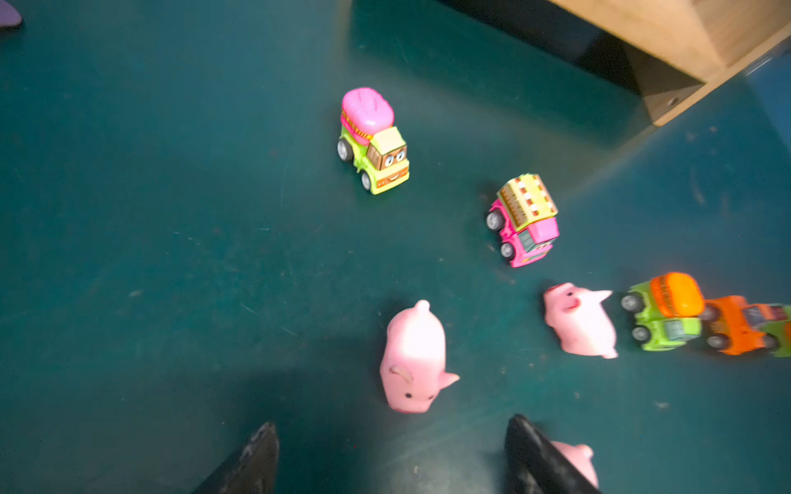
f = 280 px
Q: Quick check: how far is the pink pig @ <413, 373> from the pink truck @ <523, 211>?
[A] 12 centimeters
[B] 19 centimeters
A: A
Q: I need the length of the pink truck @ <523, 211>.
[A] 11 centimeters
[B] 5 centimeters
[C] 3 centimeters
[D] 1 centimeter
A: B
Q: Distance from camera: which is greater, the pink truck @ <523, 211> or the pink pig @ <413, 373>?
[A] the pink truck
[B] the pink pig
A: A
